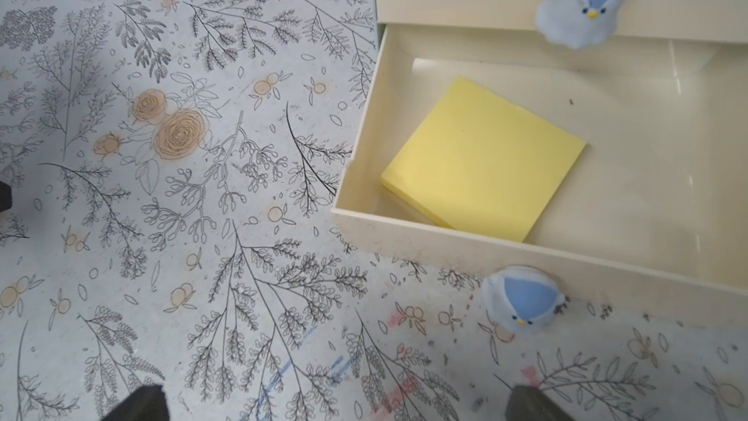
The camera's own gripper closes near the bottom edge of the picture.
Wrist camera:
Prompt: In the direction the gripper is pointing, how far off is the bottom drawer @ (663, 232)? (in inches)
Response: 3.7 inches.

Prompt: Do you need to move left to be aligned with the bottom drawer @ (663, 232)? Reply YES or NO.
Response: NO.

